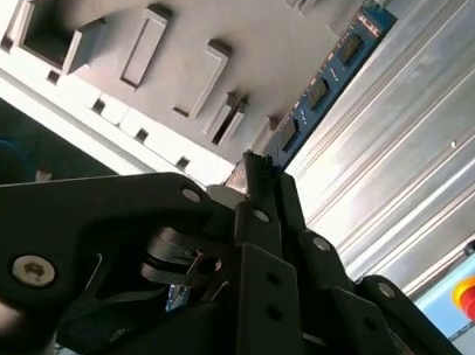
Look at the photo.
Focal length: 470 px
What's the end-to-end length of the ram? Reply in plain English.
The estimate for the length of the ram is 6.0 cm.
